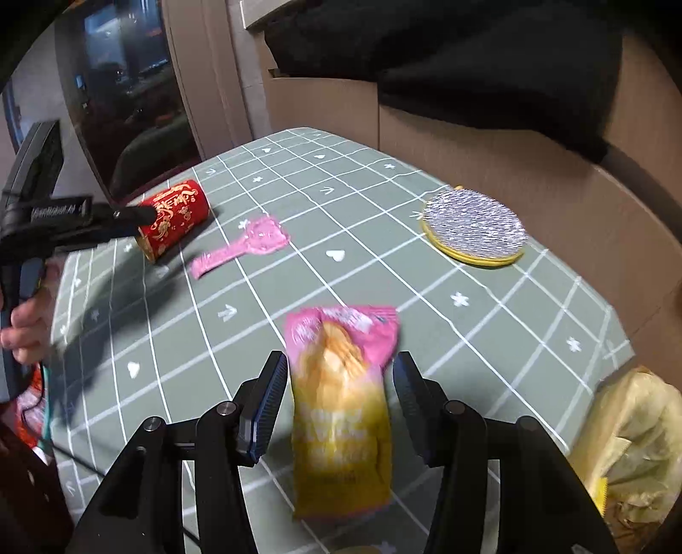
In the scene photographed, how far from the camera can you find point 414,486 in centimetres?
10.8

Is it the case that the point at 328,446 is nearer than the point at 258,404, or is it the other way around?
the point at 258,404

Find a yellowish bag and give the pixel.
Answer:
[630, 447]

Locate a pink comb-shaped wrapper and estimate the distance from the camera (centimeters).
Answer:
(242, 244), 23.1 centimeters

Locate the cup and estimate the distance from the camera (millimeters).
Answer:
(176, 217), 221 millimeters

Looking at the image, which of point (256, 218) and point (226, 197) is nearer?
point (256, 218)

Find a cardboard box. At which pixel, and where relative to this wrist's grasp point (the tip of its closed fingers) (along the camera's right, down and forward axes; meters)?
(469, 140), offset (0.145, -0.203, 0.105)

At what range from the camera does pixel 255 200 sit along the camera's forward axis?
11.00 inches

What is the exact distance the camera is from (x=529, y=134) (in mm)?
168

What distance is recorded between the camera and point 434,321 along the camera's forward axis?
17.2cm

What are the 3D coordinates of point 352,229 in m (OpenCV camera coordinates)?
(0.012, -0.055, 0.236)

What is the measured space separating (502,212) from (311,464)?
0.875 feet

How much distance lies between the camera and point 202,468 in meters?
0.048

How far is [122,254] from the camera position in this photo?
0.245 m

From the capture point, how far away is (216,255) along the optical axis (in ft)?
0.739

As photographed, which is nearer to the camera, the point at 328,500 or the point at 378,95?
the point at 328,500

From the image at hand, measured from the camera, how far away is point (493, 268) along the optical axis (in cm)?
19.8

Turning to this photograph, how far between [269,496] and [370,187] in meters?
0.299

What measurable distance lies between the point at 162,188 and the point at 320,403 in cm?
42.0

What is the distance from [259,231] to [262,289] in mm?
74

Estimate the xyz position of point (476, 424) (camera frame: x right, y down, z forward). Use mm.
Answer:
(42, 41, 64)
